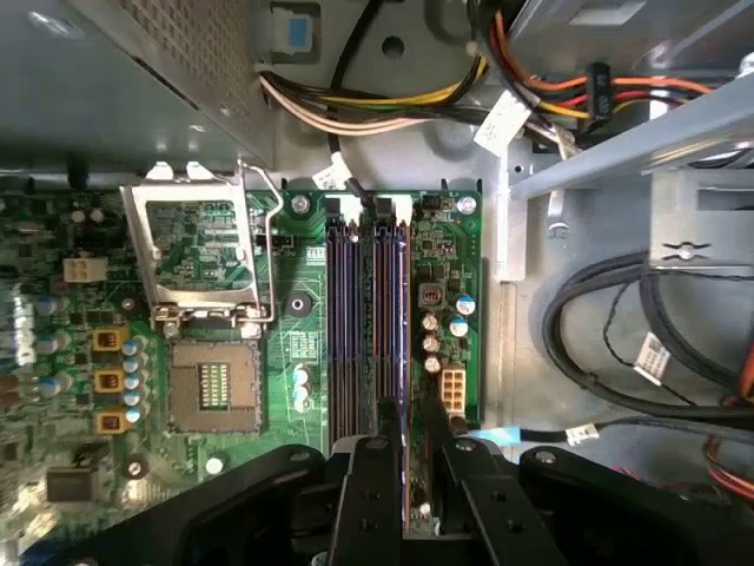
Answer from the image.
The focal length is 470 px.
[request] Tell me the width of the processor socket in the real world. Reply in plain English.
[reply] The processor socket: about 41 mm.
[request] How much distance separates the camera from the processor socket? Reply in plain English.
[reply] About 205 mm from the camera.
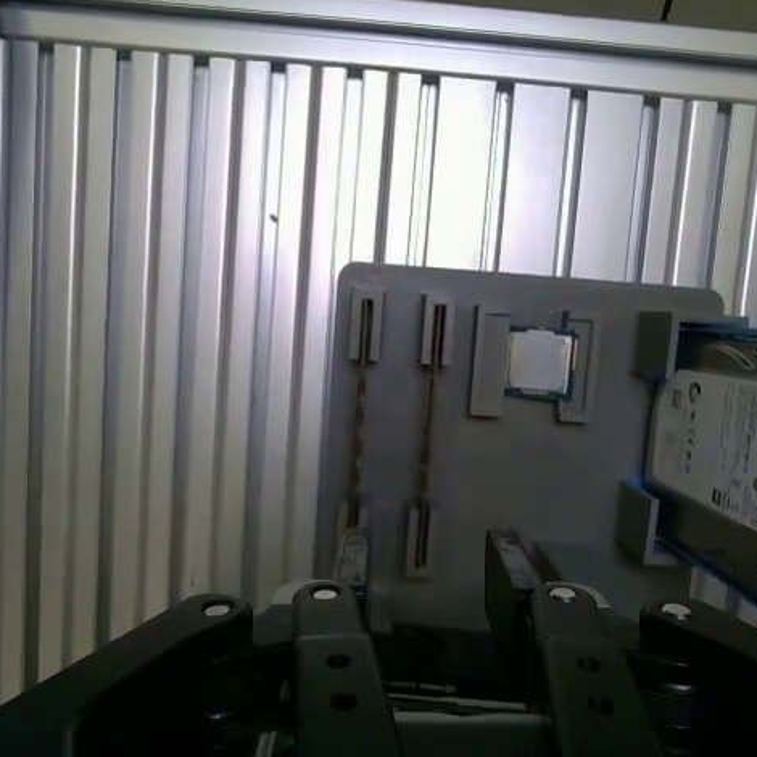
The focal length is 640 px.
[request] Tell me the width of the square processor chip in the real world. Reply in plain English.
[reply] The square processor chip: about 33 mm.
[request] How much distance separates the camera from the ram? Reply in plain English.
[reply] About 337 mm from the camera.
